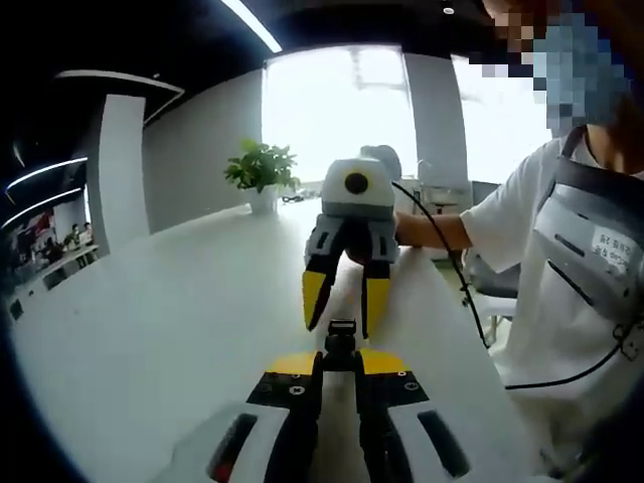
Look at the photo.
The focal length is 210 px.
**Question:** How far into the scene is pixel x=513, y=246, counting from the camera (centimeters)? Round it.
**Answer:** 26 centimeters

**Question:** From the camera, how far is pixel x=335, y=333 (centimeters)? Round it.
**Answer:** 15 centimeters

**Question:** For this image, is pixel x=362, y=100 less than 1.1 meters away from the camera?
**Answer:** no

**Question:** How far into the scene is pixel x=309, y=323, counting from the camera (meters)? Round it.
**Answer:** 0.17 meters

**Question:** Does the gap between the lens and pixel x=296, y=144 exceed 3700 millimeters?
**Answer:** no

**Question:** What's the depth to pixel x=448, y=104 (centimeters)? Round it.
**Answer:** 172 centimeters

